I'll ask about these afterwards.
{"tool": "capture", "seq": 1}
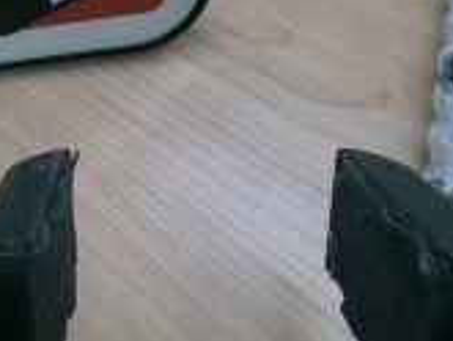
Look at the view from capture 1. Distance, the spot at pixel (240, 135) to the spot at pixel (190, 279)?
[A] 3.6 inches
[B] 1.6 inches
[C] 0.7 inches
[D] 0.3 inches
[B]
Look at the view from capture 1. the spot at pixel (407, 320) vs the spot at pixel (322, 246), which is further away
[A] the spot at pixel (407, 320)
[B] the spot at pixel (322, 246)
[B]
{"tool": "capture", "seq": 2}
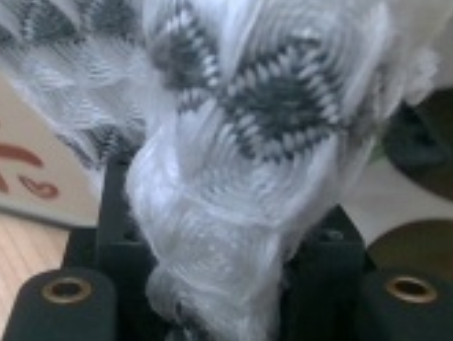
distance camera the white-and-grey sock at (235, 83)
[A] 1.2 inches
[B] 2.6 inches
[B]
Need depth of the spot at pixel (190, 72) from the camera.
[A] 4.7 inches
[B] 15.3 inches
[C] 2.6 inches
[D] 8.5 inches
[C]
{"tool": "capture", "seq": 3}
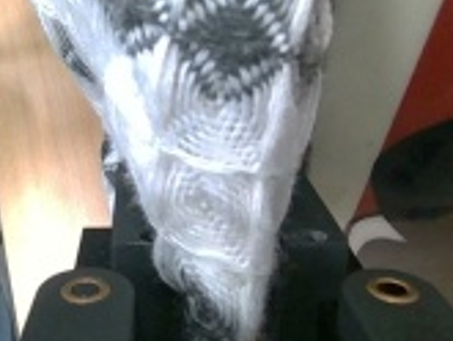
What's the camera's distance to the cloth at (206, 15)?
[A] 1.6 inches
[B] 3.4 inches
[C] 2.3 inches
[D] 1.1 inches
[C]
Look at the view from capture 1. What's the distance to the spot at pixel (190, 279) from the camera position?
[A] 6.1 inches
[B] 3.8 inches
[A]
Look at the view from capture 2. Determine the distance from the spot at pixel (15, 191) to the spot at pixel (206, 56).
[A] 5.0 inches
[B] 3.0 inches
[A]
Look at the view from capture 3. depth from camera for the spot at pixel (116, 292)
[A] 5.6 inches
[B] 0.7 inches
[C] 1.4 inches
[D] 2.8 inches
[D]
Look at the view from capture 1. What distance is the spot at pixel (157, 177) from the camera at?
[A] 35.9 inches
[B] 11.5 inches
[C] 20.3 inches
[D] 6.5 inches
[D]
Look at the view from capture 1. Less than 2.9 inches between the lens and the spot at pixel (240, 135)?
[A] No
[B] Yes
[A]
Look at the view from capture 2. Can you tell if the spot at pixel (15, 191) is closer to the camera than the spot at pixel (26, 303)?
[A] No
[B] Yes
[A]
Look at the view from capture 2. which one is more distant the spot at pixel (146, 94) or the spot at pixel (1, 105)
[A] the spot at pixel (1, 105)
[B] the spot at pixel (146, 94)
[A]
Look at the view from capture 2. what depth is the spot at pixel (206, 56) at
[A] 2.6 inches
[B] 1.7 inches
[A]
